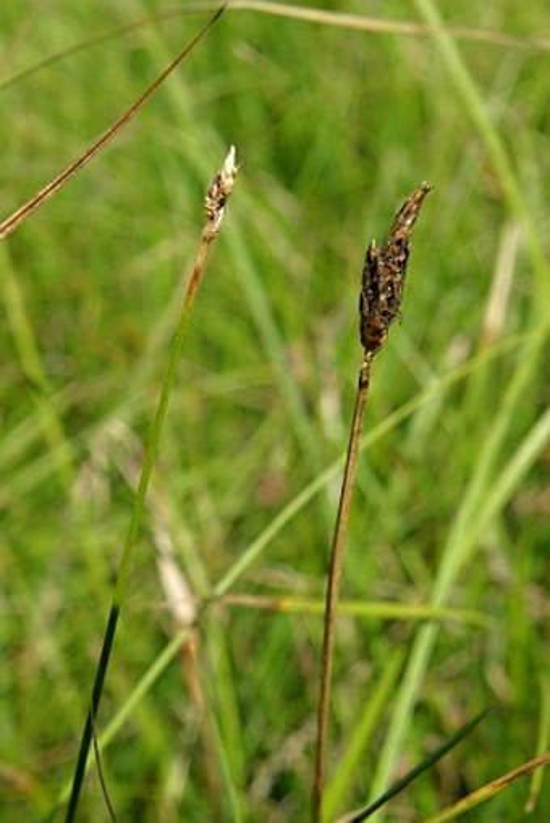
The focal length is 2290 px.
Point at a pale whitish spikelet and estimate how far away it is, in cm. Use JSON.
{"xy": [219, 194], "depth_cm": 25.9}
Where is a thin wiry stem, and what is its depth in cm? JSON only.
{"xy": [152, 447], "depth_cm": 27.6}
